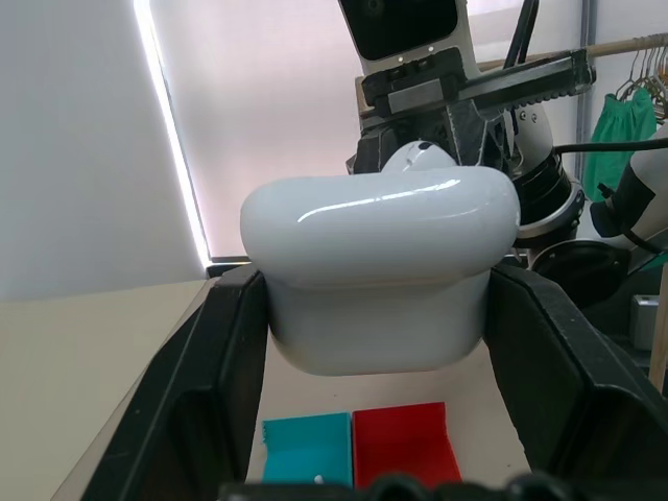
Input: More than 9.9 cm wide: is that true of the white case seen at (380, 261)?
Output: No.
